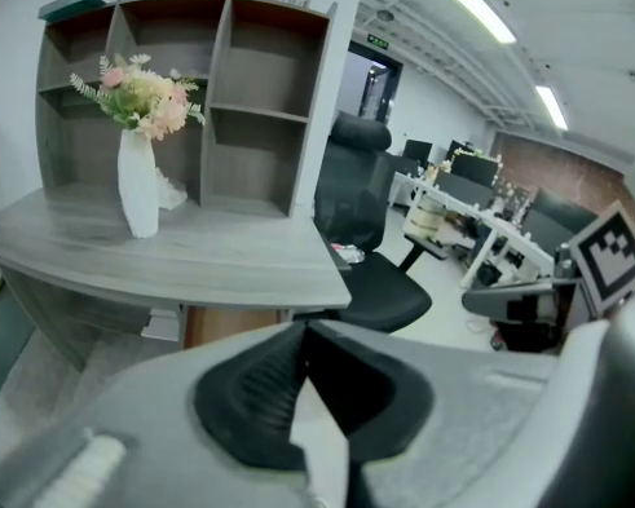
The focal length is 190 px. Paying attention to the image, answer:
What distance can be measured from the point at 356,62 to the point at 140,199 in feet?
13.646

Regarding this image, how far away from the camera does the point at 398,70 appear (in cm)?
228.9

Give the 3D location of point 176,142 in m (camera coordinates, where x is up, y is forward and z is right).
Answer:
(0.329, 0.443, -0.426)

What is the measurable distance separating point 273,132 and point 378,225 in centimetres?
73.8

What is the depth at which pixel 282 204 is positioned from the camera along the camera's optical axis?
61.6 cm

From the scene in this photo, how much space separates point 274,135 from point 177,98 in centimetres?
33.4

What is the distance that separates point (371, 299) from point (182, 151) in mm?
848

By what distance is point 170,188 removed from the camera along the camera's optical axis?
418mm

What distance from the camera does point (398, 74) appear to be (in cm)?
232.2

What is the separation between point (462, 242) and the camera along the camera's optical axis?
2.982 metres

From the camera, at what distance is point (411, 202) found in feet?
11.905

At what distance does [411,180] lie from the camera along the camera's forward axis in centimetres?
247.6

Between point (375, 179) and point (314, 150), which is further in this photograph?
point (375, 179)

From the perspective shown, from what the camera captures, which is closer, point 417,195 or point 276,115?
point 276,115

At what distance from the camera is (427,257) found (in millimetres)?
2232

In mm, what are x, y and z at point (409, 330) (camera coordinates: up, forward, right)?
(-524, 1258, 620)

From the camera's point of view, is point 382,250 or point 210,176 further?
point 382,250

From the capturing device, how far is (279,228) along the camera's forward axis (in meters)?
0.489

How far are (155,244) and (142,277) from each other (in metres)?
0.094

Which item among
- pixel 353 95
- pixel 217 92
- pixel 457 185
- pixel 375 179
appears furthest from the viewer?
pixel 353 95

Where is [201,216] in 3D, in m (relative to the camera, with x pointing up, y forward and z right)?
(0.089, 0.435, -0.293)

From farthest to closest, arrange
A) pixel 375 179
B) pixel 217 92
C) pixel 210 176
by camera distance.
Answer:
1. pixel 375 179
2. pixel 210 176
3. pixel 217 92

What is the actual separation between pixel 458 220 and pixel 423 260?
2.513 m
